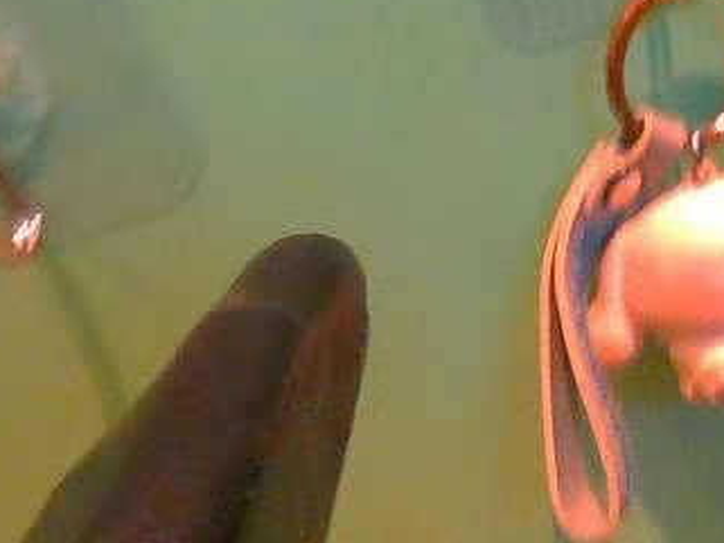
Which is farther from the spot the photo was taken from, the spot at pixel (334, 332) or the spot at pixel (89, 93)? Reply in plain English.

Out of the spot at pixel (334, 332) and the spot at pixel (89, 93), the one further from the camera is the spot at pixel (89, 93).

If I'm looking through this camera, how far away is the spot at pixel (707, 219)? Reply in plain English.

The z-distance from the camera to the spot at pixel (707, 219) is 0.134 metres.

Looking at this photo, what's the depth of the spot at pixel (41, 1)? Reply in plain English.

Along the camera's viewing axis, the spot at pixel (41, 1) is 0.118 metres out.

